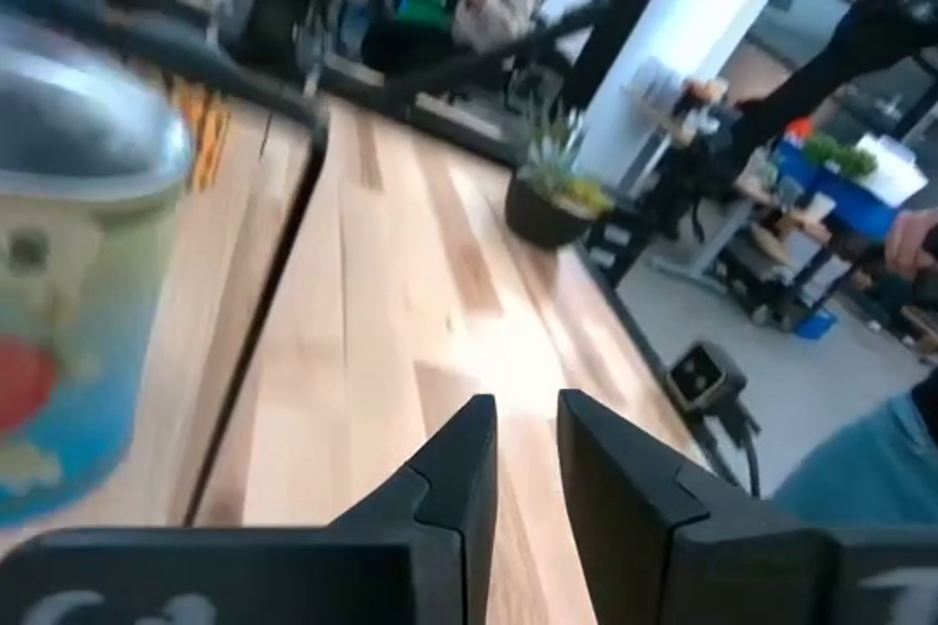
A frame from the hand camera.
Camera distance of the tomato can seen at [52, 146]? In cm, please. A rough figure will do.

11 cm

Which way to the tomato can seen at [52, 146] from the tool tip, left or right?

left

The tomato can seen at [52, 146] relative to the end effector axis, up/down, as seen from the wrist camera? In cm, please. A rough figure will do.

up 5 cm

